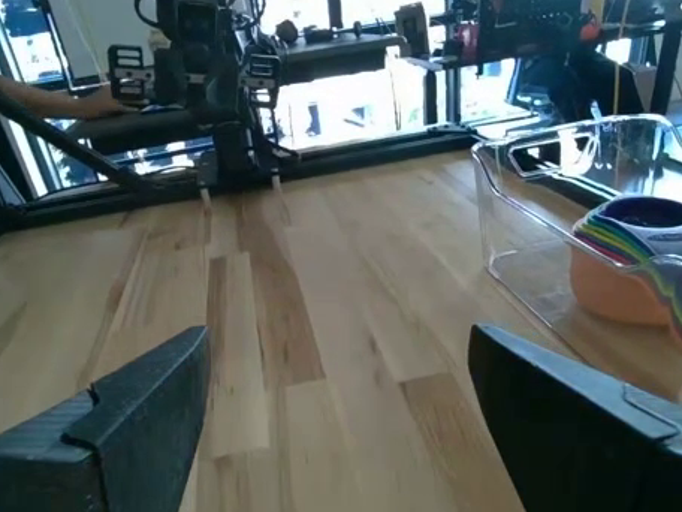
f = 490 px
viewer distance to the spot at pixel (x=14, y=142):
0.721 metres
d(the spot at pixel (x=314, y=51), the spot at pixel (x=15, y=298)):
0.890 metres
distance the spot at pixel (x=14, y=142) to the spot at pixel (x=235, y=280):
0.520 metres
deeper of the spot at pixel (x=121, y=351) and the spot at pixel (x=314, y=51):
the spot at pixel (x=314, y=51)
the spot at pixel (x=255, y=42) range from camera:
0.547 metres
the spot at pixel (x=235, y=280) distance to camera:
0.476 metres
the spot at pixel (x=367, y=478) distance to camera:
0.263 metres
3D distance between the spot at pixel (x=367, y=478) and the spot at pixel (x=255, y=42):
0.475 metres
